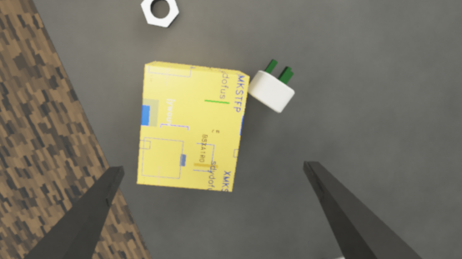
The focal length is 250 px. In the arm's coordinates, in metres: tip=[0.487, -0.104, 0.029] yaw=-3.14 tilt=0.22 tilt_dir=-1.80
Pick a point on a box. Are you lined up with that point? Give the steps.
Box: pixel (190, 126)
Where the gripper would land: (205, 112)
Error right in the image ≈ -0.014 m
Error up in the image ≈ -0.012 m
Image right, in the arm's axes = (cos(yaw), sin(yaw)) = (cos(-3.14), sin(-3.14)) = (-1.000, -0.002)
Image up, in the arm's axes = (-sin(yaw), cos(yaw)) = (0.002, -1.000)
Move = error right * image right + error up * image up = -0.014 * (-1.000, -0.002) + (-0.012) * (0.002, -1.000) = (0.014, 0.012) m
Target = tip + move = (0.487, -0.104) + (0.014, 0.012) = (0.501, -0.092) m
Length of the move = sqrt(0.014^2 + 0.012^2) = 0.018 m
Lined up (within 0.02 m)? 0.018 < 0.02, so yes
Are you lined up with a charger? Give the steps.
Charger: pixel (272, 87)
Where the gripper would land: (205, 112)
Error right in the image ≈ 0.068 m
Error up in the image ≈ 0.018 m
Image right, in the arm's axes = (cos(yaw), sin(yaw)) = (cos(-3.14), sin(-3.14)) = (-1.000, -0.002)
Image up, in the arm's axes = (-sin(yaw), cos(yaw)) = (0.002, -1.000)
Move = error right * image right + error up * image up = 0.068 * (-1.000, -0.002) + 0.018 * (0.002, -1.000) = (-0.068, -0.018) m
Target = tip + move = (0.487, -0.104) + (-0.068, -0.018) = (0.419, -0.122) m
Length of the move = sqrt((-0.068)^2 + (-0.018)^2) = 0.070 m
Lined up (within 0.02 m)? 0.070 >= 0.02, so no
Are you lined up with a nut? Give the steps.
Nut: pixel (153, 1)
Where the gripper would land: (205, 112)
Error right in the image ≈ -0.047 m
Error up in the image ≈ 0.106 m
Image right, in the arm's axes = (cos(yaw), sin(yaw)) = (cos(-3.14), sin(-3.14)) = (-1.000, -0.002)
Image up, in the arm's axes = (-sin(yaw), cos(yaw)) = (0.002, -1.000)
Move = error right * image right + error up * image up = -0.047 * (-1.000, -0.002) + 0.106 * (0.002, -1.000) = (0.047, -0.106) m
Target = tip + move = (0.487, -0.104) + (0.047, -0.106) = (0.534, -0.210) m
Length of the move = sqrt(0.047^2 + (-0.106)^2) = 0.116 m
Lined up (within 0.02 m)? 0.116 >= 0.02, so no
